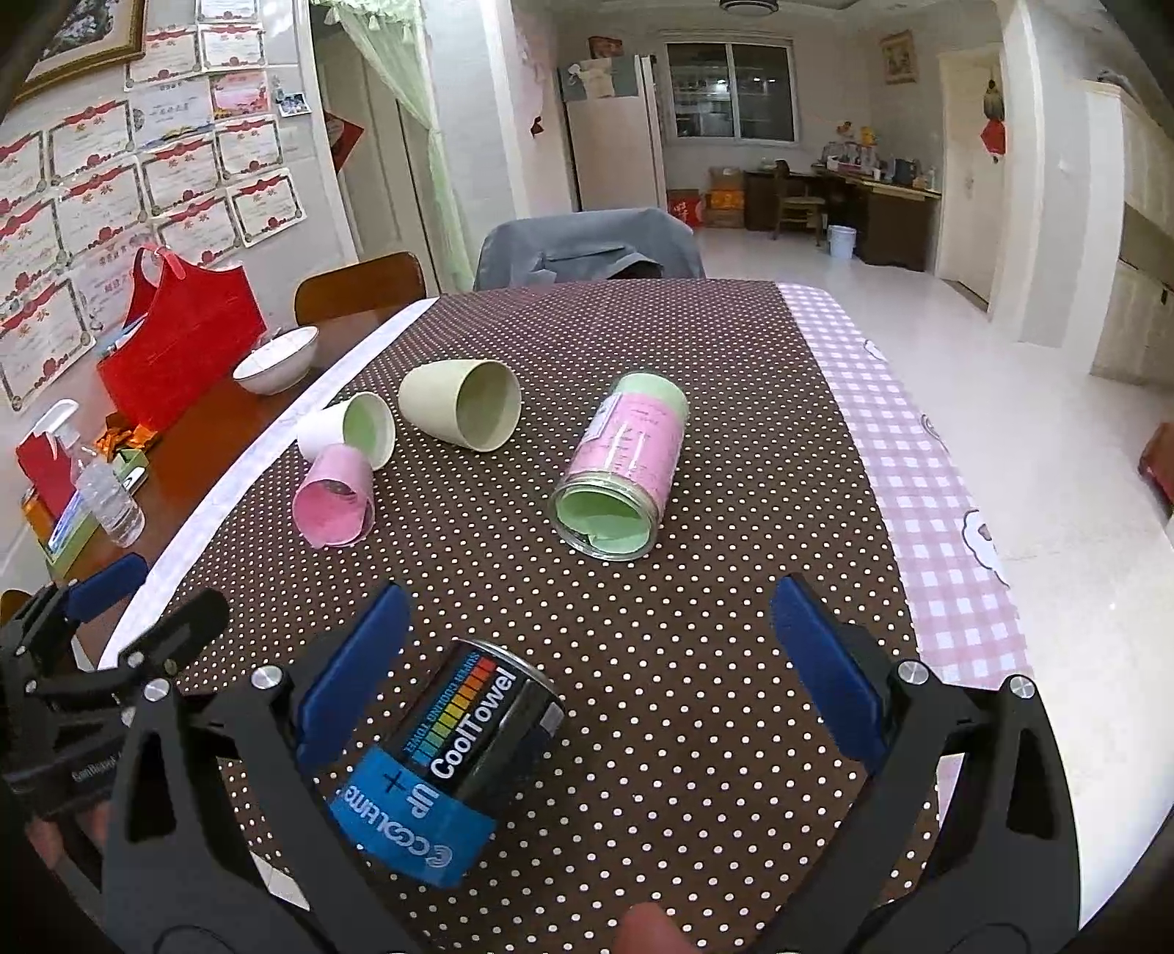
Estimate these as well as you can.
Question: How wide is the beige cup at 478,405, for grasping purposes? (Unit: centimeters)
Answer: 7.2

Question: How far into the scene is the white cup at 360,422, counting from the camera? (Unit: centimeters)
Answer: 39.1

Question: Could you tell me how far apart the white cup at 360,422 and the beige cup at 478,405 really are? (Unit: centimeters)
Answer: 11.8

